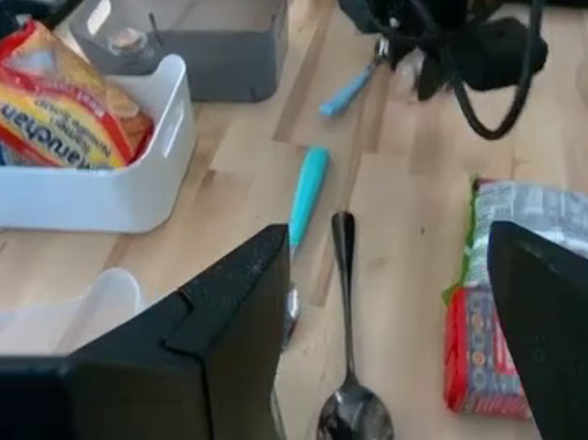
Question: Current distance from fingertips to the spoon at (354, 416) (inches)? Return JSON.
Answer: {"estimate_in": 10.0}

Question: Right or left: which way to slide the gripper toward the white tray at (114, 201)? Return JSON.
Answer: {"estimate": "left"}

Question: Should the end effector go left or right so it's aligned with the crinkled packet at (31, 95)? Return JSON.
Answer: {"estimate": "left"}

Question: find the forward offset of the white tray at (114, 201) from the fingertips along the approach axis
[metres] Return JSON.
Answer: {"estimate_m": 0.253}

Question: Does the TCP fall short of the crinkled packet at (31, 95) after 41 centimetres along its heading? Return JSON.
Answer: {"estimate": false}

